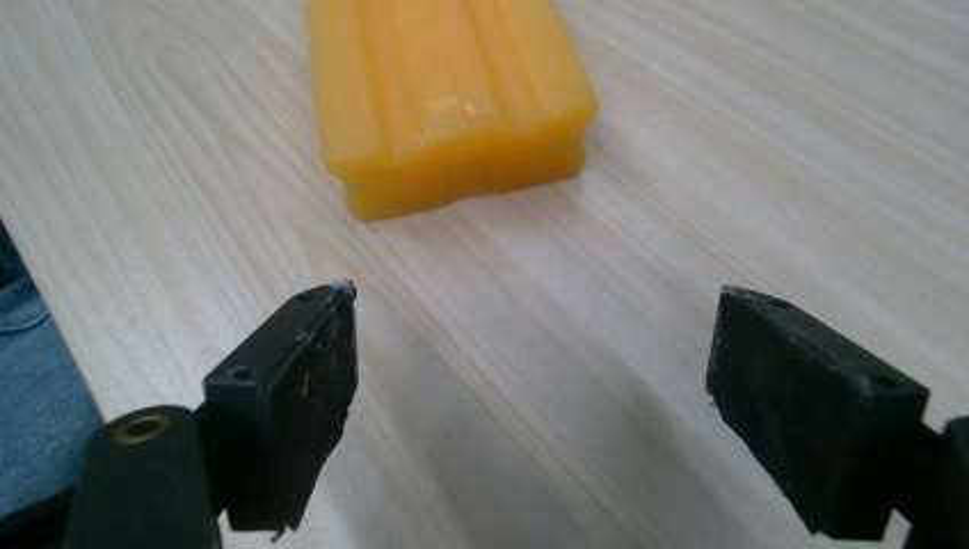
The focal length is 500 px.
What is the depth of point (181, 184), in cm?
15.9
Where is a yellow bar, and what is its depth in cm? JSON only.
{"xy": [455, 97], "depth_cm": 13.3}
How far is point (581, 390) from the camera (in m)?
0.127
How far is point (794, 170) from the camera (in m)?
0.154
